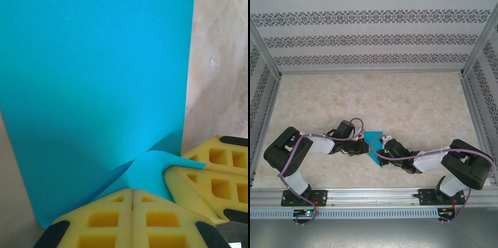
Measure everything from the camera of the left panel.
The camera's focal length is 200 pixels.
Compared with the spot at pixel column 207, row 221, is the spot at pixel column 136, row 107 closer to the camera?
A) Yes
B) No
Answer: B
Compared with the spot at pixel column 168, row 196, is the spot at pixel column 57, row 110 closer to the camera?
A) Yes
B) No
Answer: A
Compared with the spot at pixel column 204, row 172, is the spot at pixel column 37, row 124 closer to the camera?
A) No
B) Yes
Answer: B
What's the depth of the spot at pixel column 209, row 33 in this frame?
A) 23 cm
B) 14 cm
Answer: B
What's the spatial distance between the spot at pixel column 207, row 221 and the spot at pixel column 57, row 110?
A) 6 cm
B) 3 cm
Answer: A
